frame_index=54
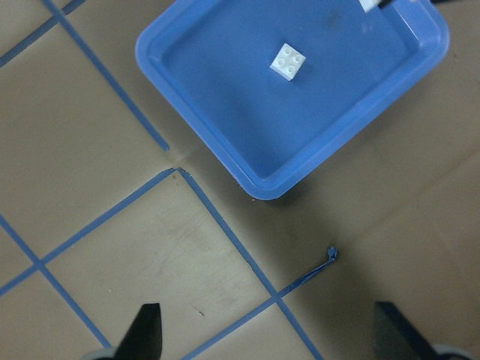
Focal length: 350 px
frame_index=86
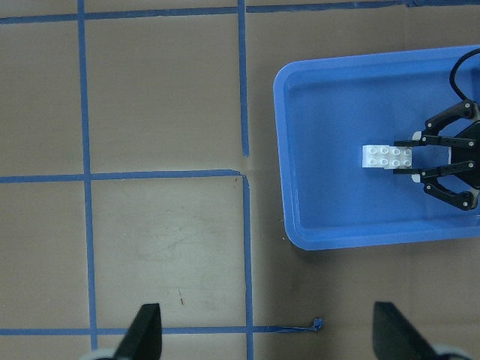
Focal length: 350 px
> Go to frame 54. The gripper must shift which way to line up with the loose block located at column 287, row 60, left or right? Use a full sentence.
The lateral correction needed for the loose block located at column 287, row 60 is to the right.
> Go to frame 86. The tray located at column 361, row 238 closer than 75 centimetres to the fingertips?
Yes
